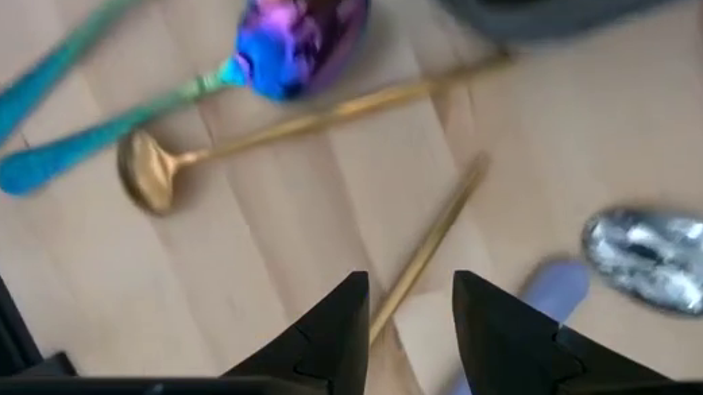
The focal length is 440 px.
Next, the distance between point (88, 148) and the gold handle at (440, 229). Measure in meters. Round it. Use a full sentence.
The straight-line distance between point (88, 148) and the gold handle at (440, 229) is 0.16 m.

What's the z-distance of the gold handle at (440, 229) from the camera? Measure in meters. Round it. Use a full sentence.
The camera's distance to the gold handle at (440, 229) comes out to 0.17 m.

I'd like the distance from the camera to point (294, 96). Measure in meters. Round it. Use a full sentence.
In camera coordinates, point (294, 96) has a depth of 0.17 m.

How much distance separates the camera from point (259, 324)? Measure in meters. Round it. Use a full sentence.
From where the picture was taken, point (259, 324) is about 0.19 m away.

